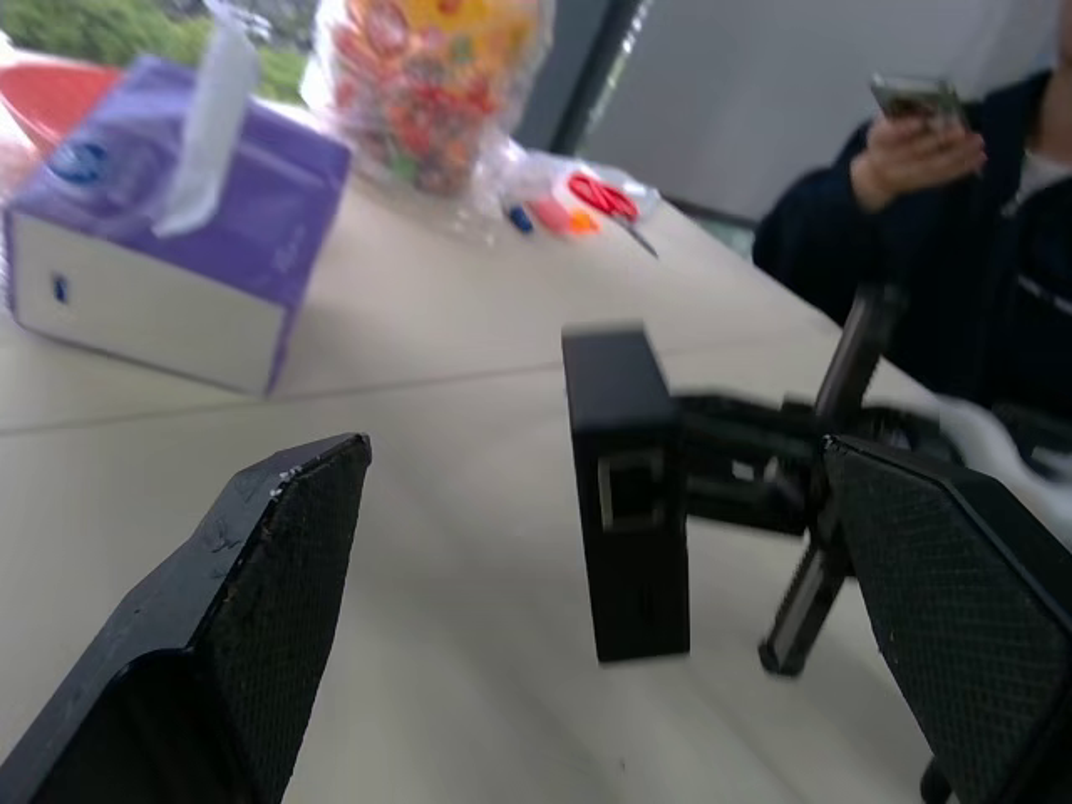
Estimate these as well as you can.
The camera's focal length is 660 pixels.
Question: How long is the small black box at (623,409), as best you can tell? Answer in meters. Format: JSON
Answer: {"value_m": 0.085}

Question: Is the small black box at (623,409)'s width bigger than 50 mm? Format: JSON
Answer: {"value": false}

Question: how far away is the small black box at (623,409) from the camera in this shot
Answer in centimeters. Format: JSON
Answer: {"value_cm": 13.9}

